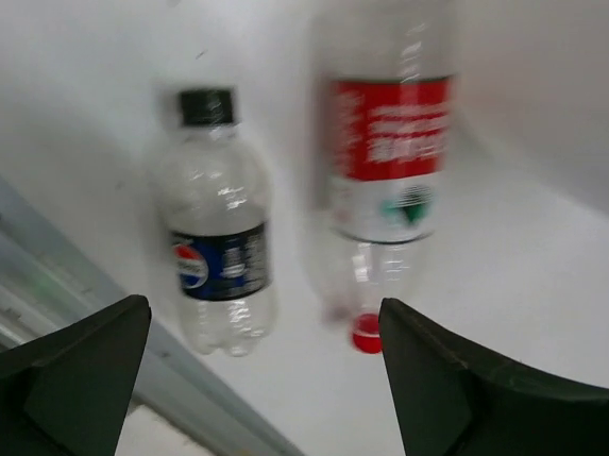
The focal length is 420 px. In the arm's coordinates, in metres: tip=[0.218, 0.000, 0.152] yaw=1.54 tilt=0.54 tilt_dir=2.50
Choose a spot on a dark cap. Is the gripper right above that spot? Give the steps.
Dark cap: pixel (207, 107)
Going straight down, the gripper lands at: (211, 216)
Gap right in the image: about 0.005 m
Gap up in the image: about 0.056 m
Image right, in the arm's axes = (cos(yaw), sin(yaw)) = (cos(1.54), sin(1.54)) = (0.031, 1.000)
Image up, in the arm's axes = (-sin(yaw), cos(yaw)) = (-1.000, 0.031)
Move = gap right * image right + gap up * image up = 0.005 * (0.031, 1.000) + 0.056 * (-1.000, 0.031) = (-0.056, 0.007) m
Target = tip + move = (0.218, 0.000) + (-0.056, 0.007) = (0.162, 0.007) m
Length of the move = sqrt((-0.056)^2 + 0.007^2) = 0.056 m
Lined up (within 0.02 m)? 0.056 >= 0.02, so no
